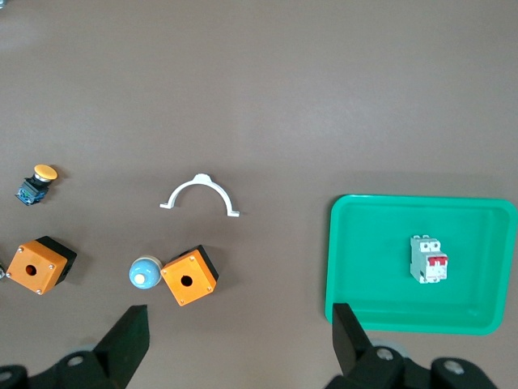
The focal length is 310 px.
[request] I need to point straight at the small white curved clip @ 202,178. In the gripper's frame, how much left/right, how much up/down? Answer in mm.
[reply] It's 94 millimeters left and 42 millimeters up in the gripper's frame.
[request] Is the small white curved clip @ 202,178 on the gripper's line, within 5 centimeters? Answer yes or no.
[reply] No
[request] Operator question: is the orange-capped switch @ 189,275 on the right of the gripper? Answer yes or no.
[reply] No
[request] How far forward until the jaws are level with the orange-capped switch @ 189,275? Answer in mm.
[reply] The orange-capped switch @ 189,275: 392 millimeters.
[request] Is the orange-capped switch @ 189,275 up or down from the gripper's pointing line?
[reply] To aim directly at the orange-capped switch @ 189,275, the end effector must shift, in its own frame, down.
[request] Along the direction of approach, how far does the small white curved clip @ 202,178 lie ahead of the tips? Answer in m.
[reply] Still 0.432 meters.
